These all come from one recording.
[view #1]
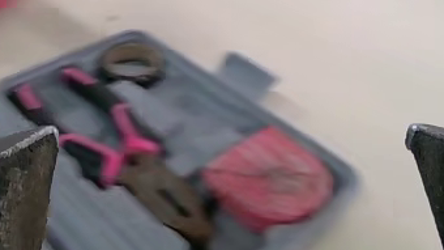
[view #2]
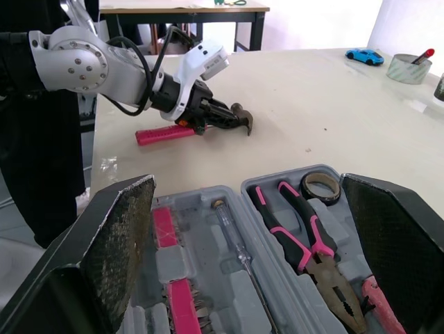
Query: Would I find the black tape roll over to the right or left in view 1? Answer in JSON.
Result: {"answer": "left"}
